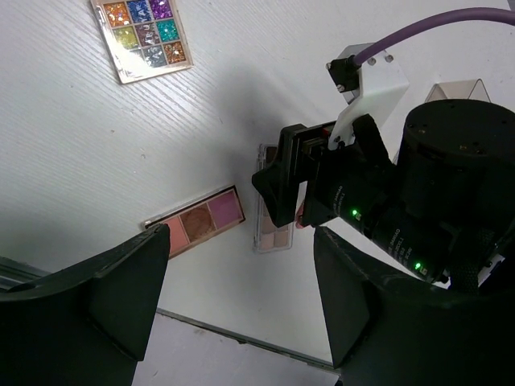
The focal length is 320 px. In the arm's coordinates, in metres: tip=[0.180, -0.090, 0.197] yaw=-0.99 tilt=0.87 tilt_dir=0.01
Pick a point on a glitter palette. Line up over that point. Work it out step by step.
Glitter palette: pixel (142, 30)
Going straight down, the gripper lands at: (144, 182)
Gap right in the image ≈ 0.004 m
Gap up in the image ≈ 0.137 m
Image right, in the arm's axes = (cos(yaw), sin(yaw)) = (cos(-0.99), sin(-0.99)) = (0.549, -0.836)
Image up, in the arm's axes = (-sin(yaw), cos(yaw)) = (0.836, 0.549)
Move = gap right × image right + gap up × image up = 0.004 × (0.549, -0.836) + 0.137 × (0.836, 0.549) = (0.117, 0.072) m
Goal = tip + move = (0.180, -0.090) + (0.117, 0.072) = (0.297, -0.018) m
Length of the move = √(0.117² + 0.072²) = 0.137 m
Lined up before the move (within 0.02 m)? 0.137 ≥ 0.02, so no
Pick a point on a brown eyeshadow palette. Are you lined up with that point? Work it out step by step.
Brown eyeshadow palette: pixel (203, 219)
Going straight down, the gripper lands at: (144, 182)
Gap right in the image ≈ 0.056 m
Gap up in the image ≈ -0.043 m
Image right, in the arm's axes = (cos(yaw), sin(yaw)) = (cos(-0.99), sin(-0.99)) = (0.549, -0.836)
Image up, in the arm's axes = (-sin(yaw), cos(yaw)) = (0.836, 0.549)
Move = gap right × image right + gap up × image up = 0.056 × (0.549, -0.836) + (-0.043) × (0.836, 0.549) = (-0.005, -0.070) m
Goal = tip + move = (0.180, -0.090) + (-0.005, -0.070) = (0.175, -0.160) m
Length of the move = √((-0.005)² + (-0.070)²) = 0.070 m
Lined up (within 0.02 m)? 0.070 ≥ 0.02, so no
